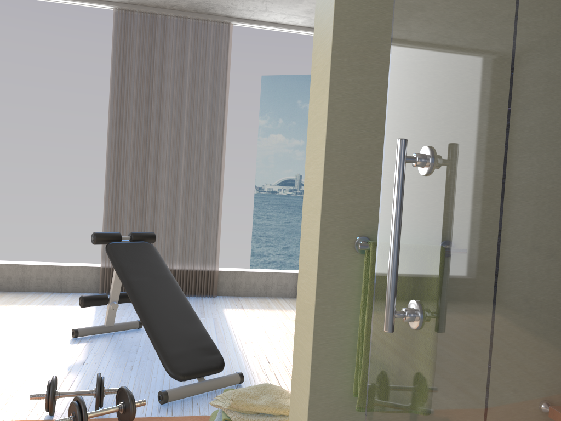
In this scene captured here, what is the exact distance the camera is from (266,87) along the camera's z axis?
35.8m

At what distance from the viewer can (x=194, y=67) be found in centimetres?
475

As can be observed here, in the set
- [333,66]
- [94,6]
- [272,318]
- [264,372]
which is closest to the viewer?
[333,66]

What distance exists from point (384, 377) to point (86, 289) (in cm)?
439

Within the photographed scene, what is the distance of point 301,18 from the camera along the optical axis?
4.65 m

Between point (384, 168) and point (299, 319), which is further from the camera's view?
point (299, 319)

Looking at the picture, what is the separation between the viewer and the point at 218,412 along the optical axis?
218 centimetres

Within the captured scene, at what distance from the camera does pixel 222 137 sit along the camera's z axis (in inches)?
191

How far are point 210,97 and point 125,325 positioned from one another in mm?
2351

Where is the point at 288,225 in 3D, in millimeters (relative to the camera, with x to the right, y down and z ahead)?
(579, 1097, 35384)

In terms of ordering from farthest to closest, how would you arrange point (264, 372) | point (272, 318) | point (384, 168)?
1. point (272, 318)
2. point (264, 372)
3. point (384, 168)

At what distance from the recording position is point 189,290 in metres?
4.82

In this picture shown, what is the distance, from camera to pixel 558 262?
0.48 meters

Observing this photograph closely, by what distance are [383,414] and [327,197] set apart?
0.54 metres

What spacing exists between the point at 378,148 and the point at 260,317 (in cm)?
319

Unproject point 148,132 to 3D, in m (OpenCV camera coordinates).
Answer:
(-1.28, -0.75, 4.70)

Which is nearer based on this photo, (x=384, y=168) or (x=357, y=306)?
(x=384, y=168)

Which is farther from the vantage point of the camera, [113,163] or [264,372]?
[113,163]

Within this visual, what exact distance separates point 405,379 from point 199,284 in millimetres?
4200

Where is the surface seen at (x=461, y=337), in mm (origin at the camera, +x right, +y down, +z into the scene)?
(236, 166, 634)

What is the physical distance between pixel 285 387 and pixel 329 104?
1948 mm

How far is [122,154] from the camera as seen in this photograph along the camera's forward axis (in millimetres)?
4664

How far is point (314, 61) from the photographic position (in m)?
1.37
